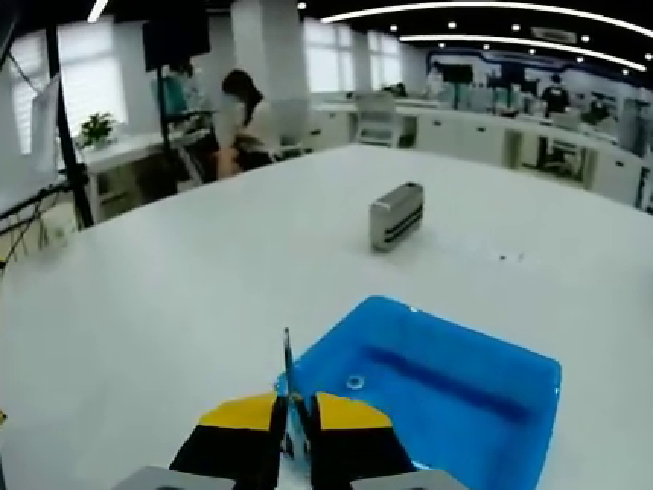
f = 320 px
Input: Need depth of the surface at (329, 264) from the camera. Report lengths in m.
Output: 0.41 metres
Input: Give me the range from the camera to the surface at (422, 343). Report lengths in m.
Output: 0.24 metres
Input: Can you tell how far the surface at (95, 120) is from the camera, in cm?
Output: 225 centimetres
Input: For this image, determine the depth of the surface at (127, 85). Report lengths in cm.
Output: 324 centimetres
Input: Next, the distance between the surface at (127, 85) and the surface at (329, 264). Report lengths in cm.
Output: 437 centimetres
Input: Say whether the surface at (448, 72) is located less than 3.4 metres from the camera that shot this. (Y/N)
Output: N
